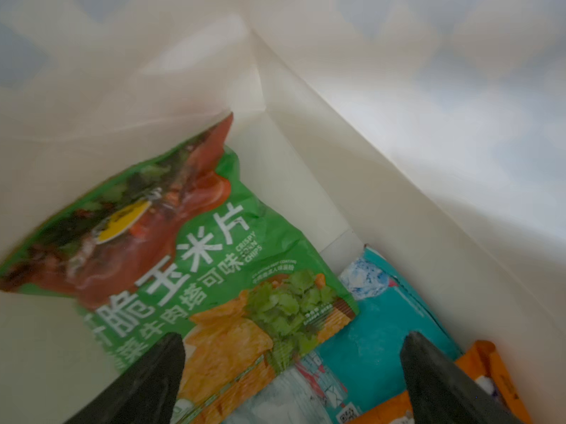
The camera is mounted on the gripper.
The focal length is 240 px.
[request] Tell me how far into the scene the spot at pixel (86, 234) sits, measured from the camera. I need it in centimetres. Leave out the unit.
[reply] 10.2
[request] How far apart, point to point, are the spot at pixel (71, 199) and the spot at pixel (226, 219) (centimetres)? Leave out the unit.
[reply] 6.4
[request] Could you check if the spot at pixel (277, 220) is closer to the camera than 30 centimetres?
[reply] yes
